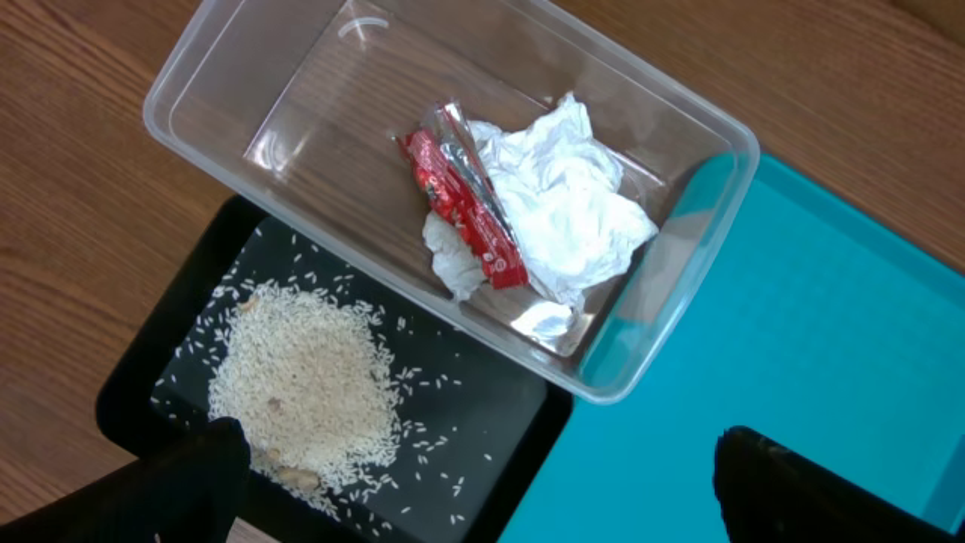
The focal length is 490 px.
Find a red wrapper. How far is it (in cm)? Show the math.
Location: (438, 148)
Endpoints: (426, 119), (501, 289)
Size in pixels = sqrt((501 - 426)^2 + (289 - 119)^2) = 186 px
Real size: about 12.3 cm
Distance = focal length * real size / size in pixels = 490 * 12.3 / 186 = 32.4 cm
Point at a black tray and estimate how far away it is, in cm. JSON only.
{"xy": [507, 409], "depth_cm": 36.2}
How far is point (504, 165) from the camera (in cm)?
33.6
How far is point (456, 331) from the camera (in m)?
0.363
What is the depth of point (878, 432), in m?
0.378
